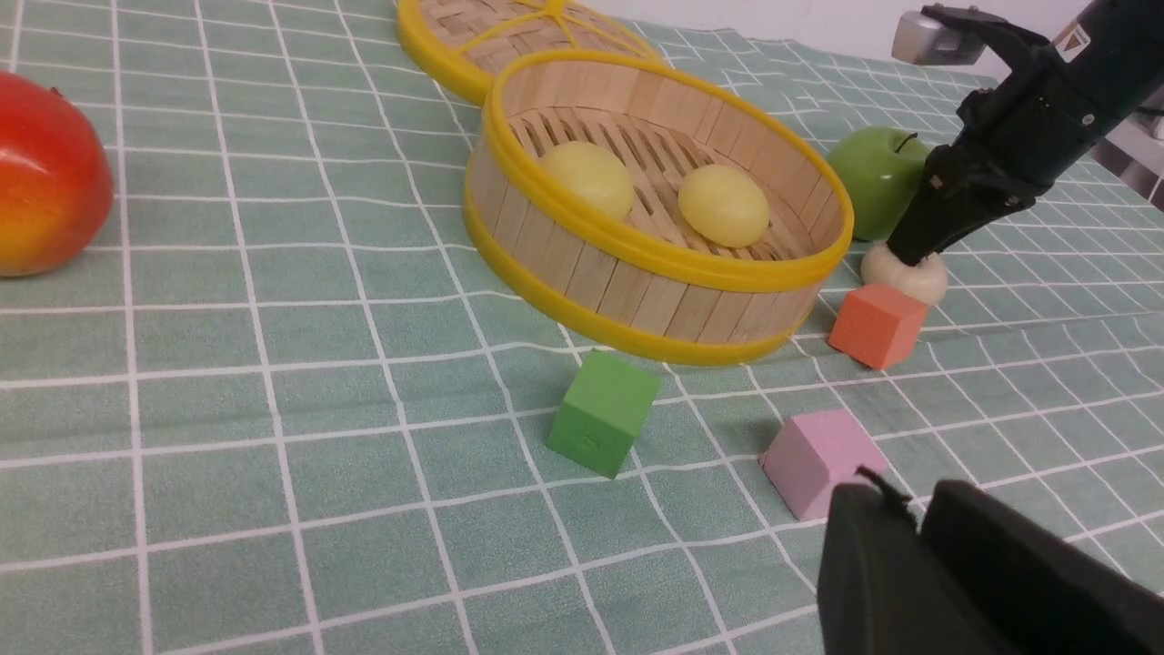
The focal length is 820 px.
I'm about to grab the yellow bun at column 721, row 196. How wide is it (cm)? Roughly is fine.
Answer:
~6 centimetres.
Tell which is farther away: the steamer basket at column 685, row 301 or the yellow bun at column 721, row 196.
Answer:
The yellow bun.
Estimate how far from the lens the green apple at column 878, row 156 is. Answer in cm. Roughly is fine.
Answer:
~54 centimetres.
